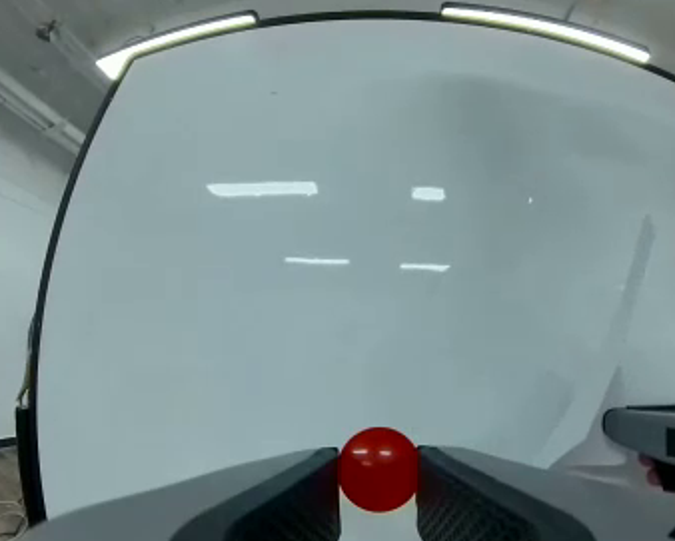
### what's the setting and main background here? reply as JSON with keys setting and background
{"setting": "indoor room with ceiling lights", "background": "large glossy whitish panel with a dark frame"}

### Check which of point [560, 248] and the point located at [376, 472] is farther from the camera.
point [560, 248]

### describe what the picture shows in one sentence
A wide-angle view past two dark-tipped gripper fingers with a glossy red ball between them, facing a big pale reflective board lit by tube lights above.

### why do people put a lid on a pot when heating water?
The lid traps heat and steam, so the water boils faster.

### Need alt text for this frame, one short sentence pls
A gripper holds a shiny red ball in front of a large pale glossy panel.

